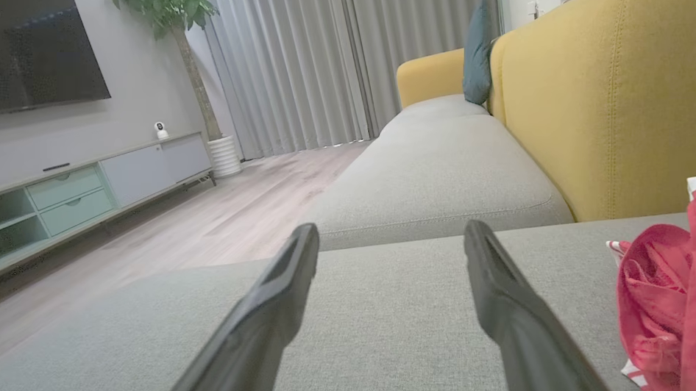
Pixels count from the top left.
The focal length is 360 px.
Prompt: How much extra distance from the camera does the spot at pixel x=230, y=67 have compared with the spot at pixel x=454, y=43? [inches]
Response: 26.3 in

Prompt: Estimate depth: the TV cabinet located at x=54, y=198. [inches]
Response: 83.0 in

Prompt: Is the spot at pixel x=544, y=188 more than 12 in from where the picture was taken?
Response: yes

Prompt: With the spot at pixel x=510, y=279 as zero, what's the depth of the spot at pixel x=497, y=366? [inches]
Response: 6.4 in

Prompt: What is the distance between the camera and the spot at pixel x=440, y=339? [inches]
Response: 11.2 in

